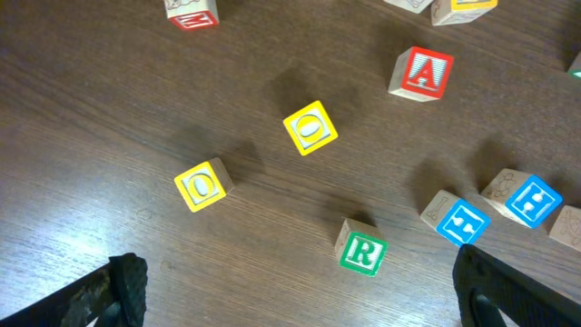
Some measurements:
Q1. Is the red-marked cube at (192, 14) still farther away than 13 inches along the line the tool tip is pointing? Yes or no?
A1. No

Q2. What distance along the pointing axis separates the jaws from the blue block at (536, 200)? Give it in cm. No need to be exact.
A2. 11 centimeters.

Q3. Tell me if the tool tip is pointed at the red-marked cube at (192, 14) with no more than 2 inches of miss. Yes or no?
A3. No

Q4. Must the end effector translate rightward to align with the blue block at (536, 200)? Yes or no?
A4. Yes

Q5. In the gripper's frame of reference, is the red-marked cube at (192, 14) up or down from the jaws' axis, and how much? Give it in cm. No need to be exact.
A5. Up 8 centimeters.

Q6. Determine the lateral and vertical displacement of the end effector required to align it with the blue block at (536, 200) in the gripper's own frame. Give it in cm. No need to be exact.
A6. Right 18 centimeters, down 4 centimeters.

